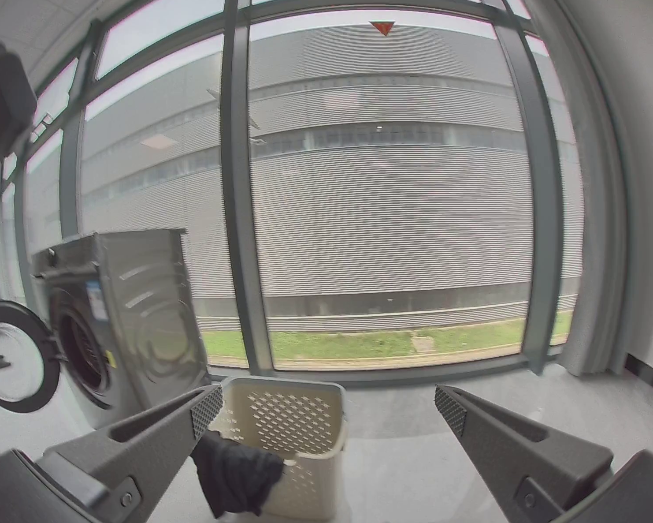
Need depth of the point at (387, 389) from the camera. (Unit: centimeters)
102.6 centimeters

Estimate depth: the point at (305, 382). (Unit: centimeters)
61.3 centimeters

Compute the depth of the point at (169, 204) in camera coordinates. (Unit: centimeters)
106.3 centimeters

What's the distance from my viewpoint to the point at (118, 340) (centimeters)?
46.7 centimeters

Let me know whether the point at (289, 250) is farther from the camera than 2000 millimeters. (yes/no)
no

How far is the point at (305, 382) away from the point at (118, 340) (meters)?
0.547 meters

